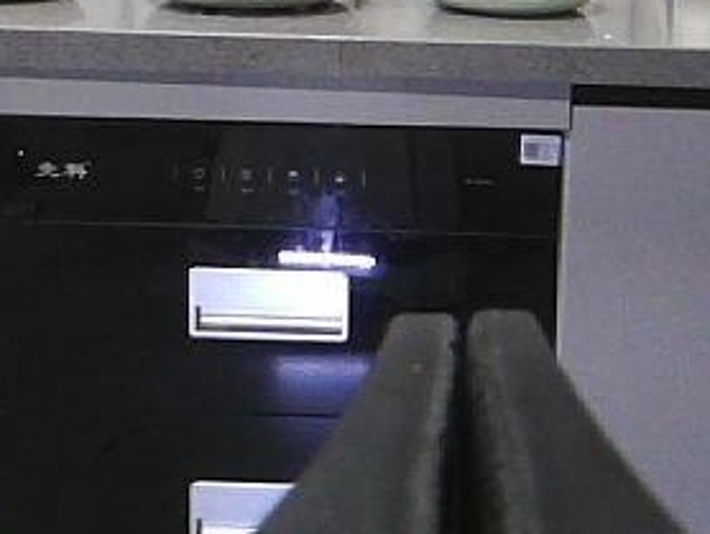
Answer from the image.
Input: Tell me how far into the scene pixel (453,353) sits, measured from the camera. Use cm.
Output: About 10.8 cm.
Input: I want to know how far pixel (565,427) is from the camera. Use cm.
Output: About 9.6 cm.
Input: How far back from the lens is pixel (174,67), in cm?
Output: About 123.5 cm.
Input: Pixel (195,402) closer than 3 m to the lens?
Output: Yes.
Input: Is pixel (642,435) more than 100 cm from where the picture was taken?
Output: Yes.
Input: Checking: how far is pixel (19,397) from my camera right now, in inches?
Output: About 54.6 in.
